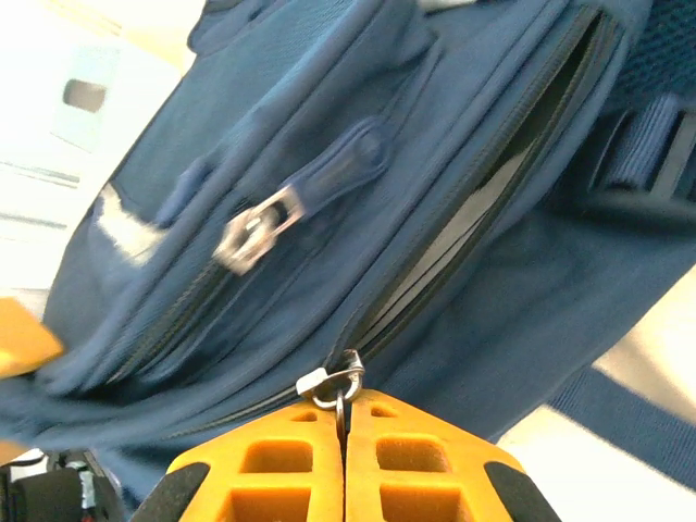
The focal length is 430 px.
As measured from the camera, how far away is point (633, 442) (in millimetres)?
177

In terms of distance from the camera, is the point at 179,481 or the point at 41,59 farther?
the point at 41,59

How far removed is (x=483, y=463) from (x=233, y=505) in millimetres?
37

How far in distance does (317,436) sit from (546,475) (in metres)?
0.176

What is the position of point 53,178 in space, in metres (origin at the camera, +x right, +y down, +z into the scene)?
(-0.419, -0.114, 0.611)

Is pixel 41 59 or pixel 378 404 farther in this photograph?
pixel 41 59

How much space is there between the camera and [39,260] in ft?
2.071

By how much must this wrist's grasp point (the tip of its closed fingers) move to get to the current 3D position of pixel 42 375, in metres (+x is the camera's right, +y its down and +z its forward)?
(-0.087, 0.000, 0.028)

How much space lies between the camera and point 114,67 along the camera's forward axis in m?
0.428

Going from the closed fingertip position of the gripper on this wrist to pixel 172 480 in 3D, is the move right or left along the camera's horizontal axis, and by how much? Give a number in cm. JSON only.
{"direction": "left", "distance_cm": 2.5}

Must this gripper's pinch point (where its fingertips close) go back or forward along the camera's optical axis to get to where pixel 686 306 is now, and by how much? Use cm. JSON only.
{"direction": "forward", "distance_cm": 8.0}

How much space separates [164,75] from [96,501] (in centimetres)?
44.9

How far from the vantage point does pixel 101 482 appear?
1.459 feet

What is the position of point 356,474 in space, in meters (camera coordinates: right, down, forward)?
(0.002, 0.031, 0.061)

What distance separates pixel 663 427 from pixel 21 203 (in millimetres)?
733

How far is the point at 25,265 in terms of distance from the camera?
24.47 inches

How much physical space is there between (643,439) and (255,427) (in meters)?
0.177

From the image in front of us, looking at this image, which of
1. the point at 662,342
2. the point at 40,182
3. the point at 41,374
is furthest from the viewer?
the point at 40,182

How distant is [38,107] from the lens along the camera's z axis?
573 mm

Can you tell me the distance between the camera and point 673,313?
0.176m

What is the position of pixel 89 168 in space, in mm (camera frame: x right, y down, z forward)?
(-358, -127, 595)

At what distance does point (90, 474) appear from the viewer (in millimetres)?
451

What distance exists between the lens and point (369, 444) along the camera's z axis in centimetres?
6.9

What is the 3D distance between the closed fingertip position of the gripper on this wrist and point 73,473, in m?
0.495

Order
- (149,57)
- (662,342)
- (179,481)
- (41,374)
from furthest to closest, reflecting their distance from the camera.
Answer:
(149,57)
(662,342)
(41,374)
(179,481)

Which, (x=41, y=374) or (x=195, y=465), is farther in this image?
(x=41, y=374)

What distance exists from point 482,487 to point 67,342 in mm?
139
